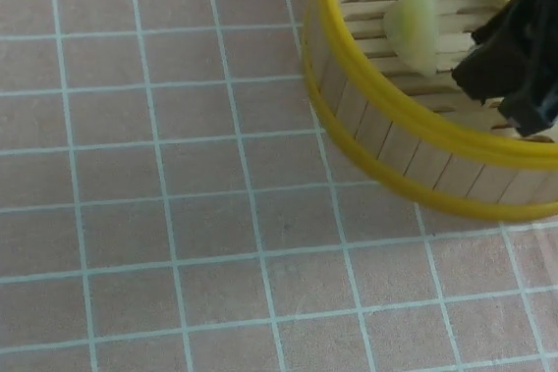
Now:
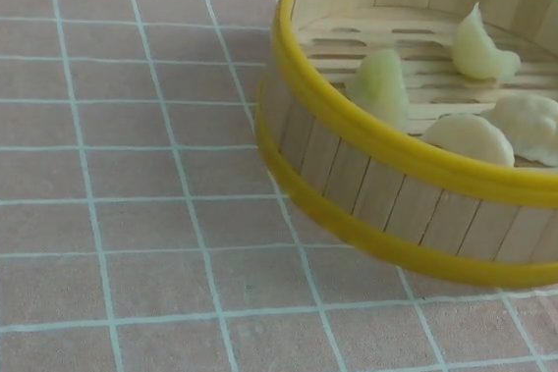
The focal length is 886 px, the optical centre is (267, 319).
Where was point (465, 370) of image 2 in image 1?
[459, 303]
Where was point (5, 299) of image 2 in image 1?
[92, 244]
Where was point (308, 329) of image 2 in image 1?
[333, 267]
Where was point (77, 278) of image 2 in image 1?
[147, 222]
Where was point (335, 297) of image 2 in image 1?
[358, 235]
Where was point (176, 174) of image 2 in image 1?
[229, 111]
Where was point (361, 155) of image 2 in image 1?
[386, 118]
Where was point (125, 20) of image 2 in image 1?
out of view
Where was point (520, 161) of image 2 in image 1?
hidden
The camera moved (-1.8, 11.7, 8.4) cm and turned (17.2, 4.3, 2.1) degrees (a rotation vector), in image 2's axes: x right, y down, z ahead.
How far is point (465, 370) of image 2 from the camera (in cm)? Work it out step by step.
Same point in image 1: (459, 303)
Lens distortion: small
Corrected for the turn = (459, 303) rotated by (-17.2, -4.3, -2.1) degrees = (400, 568)
Shift in y = 568 - 370 = 198 px
Pixels from centre = 568 - 319 = 249 px
Depth = (focal length * move down - pixels from centre * move ahead) / shift = (886 * 11.7 - 249 * 8.4) / 198 = (10366.2 - 2091.6) / 198 = 8274.6 / 198 = 41.8 cm
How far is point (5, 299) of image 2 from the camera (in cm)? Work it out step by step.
Same point in image 1: (92, 244)
Lens distortion: small
Corrected for the turn = (92, 244) rotated by (-17.2, -4.3, -2.1) degrees = (19, 522)
Shift in y = 522 - 299 = 223 px
Pixels from centre = 522 - 319 = 203 px
Depth = (focal length * move down - pixels from centre * move ahead) / shift = (886 * 11.7 - 203 * 8.4) / 223 = (10366.2 - 1705.2) / 223 = 8661 / 223 = 38.8 cm
